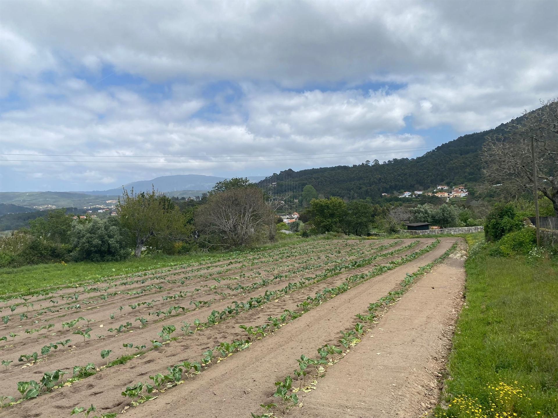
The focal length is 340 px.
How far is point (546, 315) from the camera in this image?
8047 millimetres

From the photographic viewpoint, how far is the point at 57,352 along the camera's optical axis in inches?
308

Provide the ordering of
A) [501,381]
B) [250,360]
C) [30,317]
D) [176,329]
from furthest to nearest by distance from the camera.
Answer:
[30,317], [176,329], [250,360], [501,381]

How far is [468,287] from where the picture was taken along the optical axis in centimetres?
1341

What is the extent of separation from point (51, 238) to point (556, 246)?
4398 cm

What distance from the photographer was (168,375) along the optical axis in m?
6.18

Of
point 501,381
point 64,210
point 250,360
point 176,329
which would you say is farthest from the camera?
point 64,210

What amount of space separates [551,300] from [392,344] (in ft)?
17.3

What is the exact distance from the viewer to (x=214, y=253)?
108 ft

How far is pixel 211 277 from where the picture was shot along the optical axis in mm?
17875

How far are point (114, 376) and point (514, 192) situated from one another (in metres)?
25.7

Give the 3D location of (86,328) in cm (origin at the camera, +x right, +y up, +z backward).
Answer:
(-540, -336, -968)

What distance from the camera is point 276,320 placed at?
9.33 metres

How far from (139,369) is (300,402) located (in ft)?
11.1

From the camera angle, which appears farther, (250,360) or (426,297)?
(426,297)

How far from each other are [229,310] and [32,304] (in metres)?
8.57

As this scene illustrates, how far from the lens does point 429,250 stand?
1149 inches

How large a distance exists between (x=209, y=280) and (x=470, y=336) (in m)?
12.2

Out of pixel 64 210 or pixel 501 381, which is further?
pixel 64 210

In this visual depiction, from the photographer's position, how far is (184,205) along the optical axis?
208ft

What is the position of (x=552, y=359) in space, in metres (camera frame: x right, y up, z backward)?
(4.75, -2.61, -5.98)

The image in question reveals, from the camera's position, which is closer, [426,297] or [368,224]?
[426,297]

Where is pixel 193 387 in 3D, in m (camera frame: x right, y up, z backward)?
(-1.43, -3.00, -5.79)
